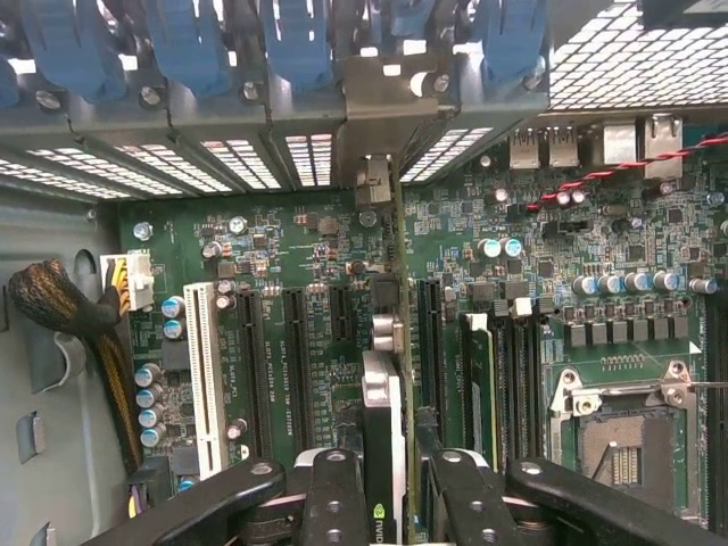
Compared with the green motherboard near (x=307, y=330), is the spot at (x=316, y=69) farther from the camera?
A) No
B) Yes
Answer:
A) No
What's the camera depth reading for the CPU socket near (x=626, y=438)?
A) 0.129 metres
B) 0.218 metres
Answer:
B) 0.218 metres
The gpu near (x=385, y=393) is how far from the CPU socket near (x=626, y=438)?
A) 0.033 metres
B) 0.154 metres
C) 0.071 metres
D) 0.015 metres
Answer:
B) 0.154 metres
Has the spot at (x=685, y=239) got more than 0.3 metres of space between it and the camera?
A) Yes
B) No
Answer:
B) No
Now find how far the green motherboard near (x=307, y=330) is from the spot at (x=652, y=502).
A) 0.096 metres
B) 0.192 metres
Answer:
B) 0.192 metres
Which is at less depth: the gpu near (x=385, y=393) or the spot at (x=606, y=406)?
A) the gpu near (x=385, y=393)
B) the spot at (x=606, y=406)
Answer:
A) the gpu near (x=385, y=393)
